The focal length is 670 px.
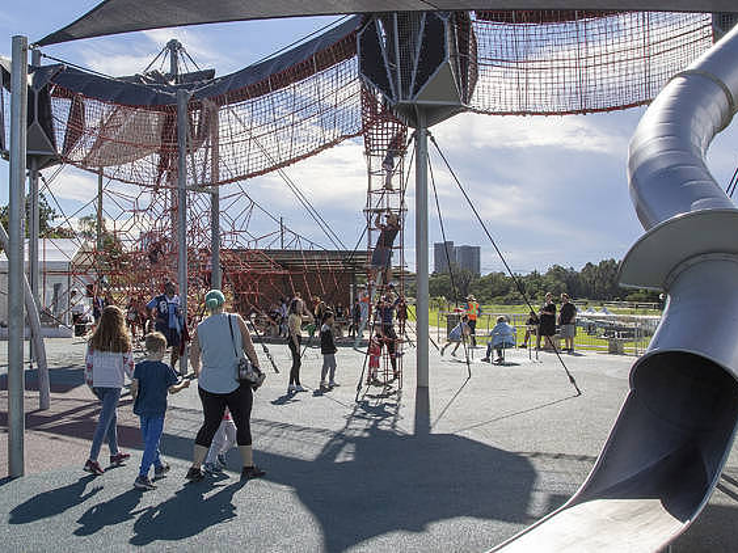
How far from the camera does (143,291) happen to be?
66.0 feet

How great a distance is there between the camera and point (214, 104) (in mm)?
16268

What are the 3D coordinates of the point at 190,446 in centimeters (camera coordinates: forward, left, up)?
(755, 205, -195)

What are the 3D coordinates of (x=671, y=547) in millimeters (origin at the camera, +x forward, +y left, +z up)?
(4482, -1981, -1775)

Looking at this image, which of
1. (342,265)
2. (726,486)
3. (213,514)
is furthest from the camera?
(342,265)

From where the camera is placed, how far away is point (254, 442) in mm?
7708

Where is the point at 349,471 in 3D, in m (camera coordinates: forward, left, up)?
(6.46, 0.19, -1.89)

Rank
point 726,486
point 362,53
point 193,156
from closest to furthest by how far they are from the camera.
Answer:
1. point 726,486
2. point 362,53
3. point 193,156

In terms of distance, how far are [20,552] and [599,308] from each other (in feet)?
137

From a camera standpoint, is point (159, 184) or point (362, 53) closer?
point (362, 53)

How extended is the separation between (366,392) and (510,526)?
6.62 metres

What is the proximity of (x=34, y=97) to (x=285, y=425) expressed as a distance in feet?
37.5

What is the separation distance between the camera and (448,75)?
1097 centimetres

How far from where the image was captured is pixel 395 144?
13321 mm

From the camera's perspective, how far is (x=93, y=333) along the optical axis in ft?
21.5

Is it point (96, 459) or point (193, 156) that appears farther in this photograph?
point (193, 156)

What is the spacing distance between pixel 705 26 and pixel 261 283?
2020 centimetres

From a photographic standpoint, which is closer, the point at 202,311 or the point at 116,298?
the point at 202,311

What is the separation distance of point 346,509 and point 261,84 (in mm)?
11933

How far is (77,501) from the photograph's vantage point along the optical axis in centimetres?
543

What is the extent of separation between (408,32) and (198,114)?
7659mm

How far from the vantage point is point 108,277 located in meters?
21.5

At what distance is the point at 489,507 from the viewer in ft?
17.6
